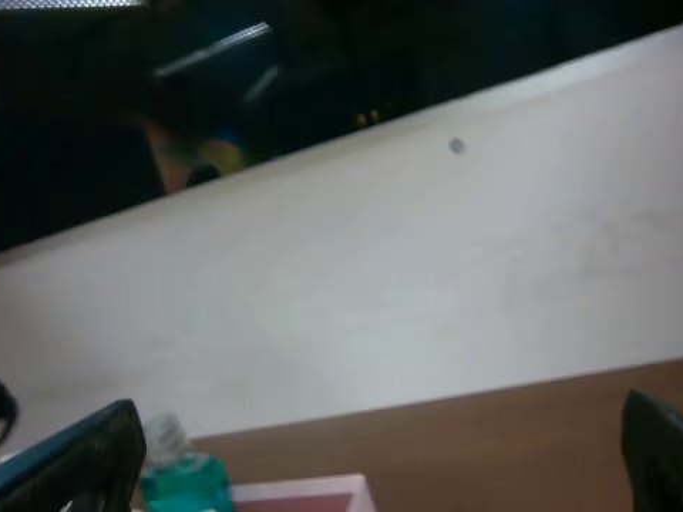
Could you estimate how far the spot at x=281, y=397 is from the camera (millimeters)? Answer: 714 mm
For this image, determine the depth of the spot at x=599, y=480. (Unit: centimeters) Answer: 40.7 cm
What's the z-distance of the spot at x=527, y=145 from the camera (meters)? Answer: 0.556 m
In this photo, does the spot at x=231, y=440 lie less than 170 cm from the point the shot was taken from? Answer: yes
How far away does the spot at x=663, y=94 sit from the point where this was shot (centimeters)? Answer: 50.5 cm
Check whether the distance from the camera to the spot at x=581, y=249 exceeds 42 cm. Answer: yes
